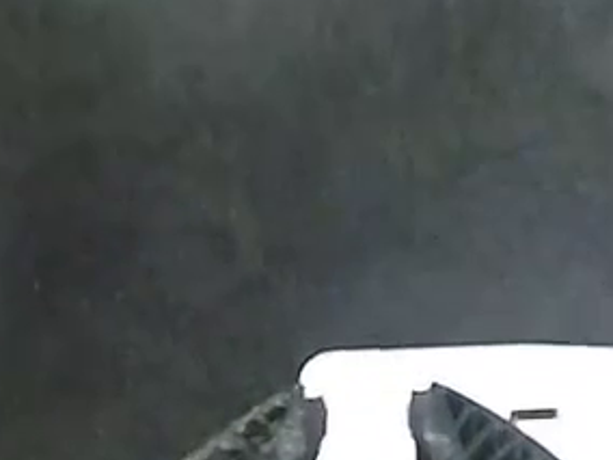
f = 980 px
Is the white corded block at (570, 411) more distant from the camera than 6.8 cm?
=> yes
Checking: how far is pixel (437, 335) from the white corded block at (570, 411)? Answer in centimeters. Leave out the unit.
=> 2.6
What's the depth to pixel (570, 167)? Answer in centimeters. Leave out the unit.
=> 14.3
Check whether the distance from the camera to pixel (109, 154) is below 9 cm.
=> no
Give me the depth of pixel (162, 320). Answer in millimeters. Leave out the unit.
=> 152
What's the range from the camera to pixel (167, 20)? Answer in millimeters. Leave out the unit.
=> 154
